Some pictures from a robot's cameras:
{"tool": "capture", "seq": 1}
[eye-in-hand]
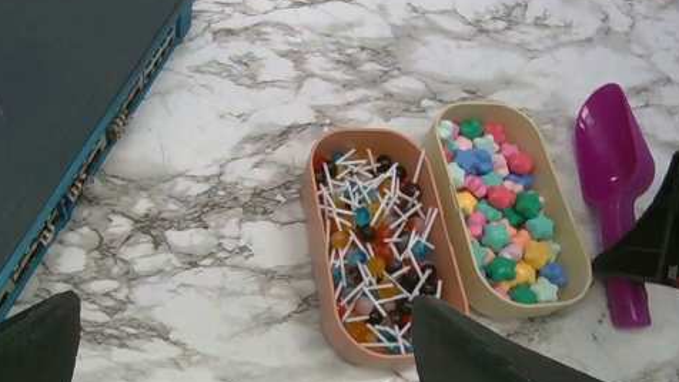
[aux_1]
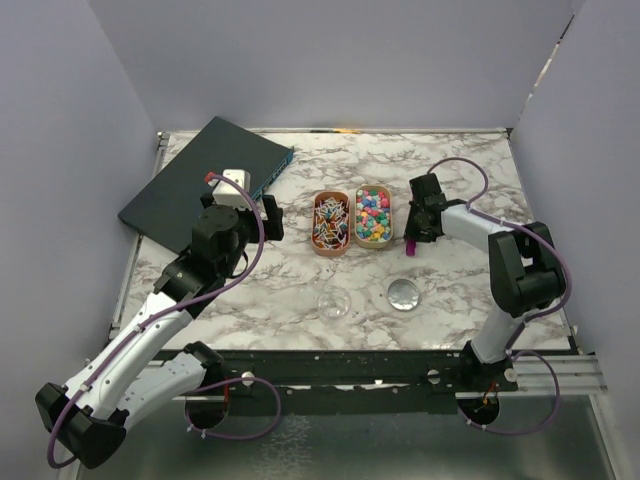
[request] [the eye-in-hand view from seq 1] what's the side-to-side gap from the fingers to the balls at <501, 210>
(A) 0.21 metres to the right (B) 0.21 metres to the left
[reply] (A) 0.21 metres to the right
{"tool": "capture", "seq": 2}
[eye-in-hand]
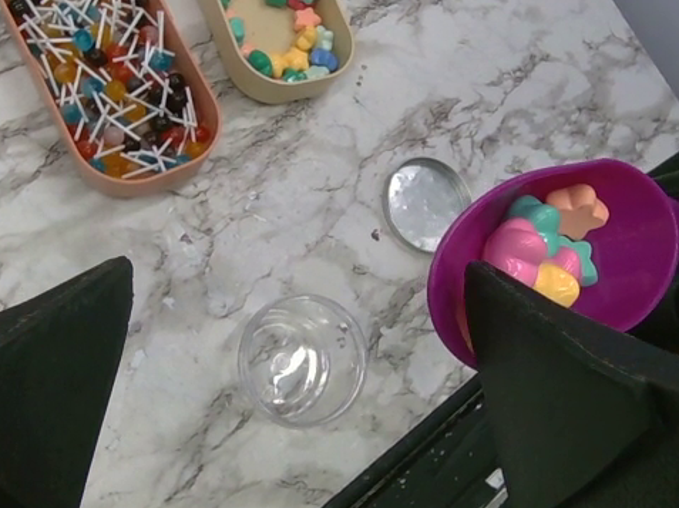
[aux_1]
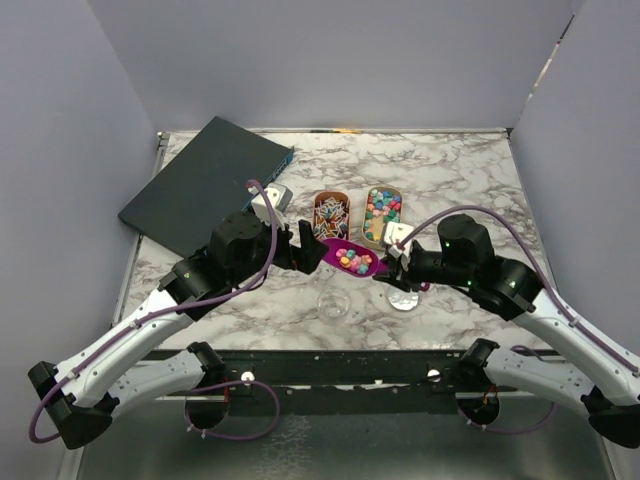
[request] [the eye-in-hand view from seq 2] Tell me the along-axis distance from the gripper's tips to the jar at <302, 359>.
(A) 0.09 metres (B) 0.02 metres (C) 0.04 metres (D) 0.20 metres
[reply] (A) 0.09 metres
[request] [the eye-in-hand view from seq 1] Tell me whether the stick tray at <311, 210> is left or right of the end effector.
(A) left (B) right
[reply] (B) right
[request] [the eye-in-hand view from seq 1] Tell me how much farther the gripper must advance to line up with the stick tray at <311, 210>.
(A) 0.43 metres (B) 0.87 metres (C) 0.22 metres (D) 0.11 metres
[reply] (C) 0.22 metres
